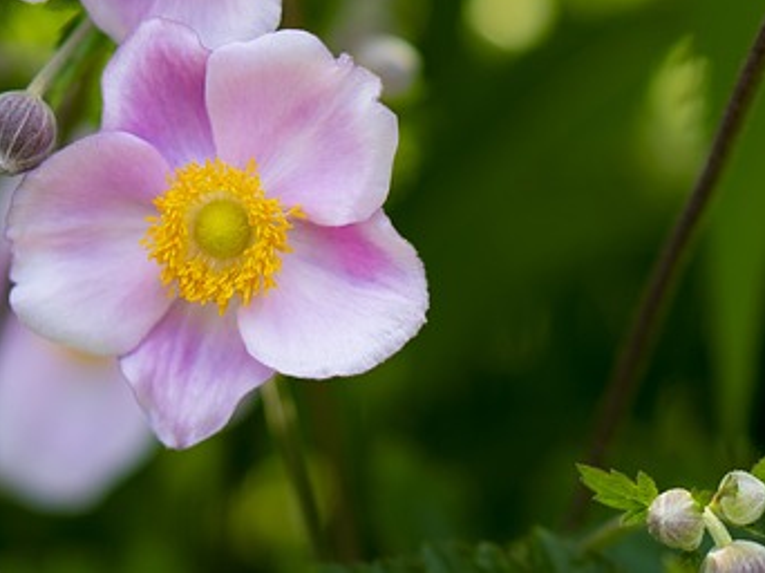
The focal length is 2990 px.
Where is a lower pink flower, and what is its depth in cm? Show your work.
Location: (222, 227)
Opposite edges: (34, 330), (397, 124)
Size in the image = √((397 − 34)² + (330 − 124)²) = 417 px
True size ≈ 5.4 cm
Distance from the camera = focal length × true size / size in the image = 2990 × 5.4 / 417 = 38.7 cm
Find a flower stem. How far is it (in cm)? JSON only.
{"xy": [757, 72], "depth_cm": 38.5}
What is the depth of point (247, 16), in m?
0.392
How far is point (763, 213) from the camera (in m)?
0.486
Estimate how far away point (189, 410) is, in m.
0.384
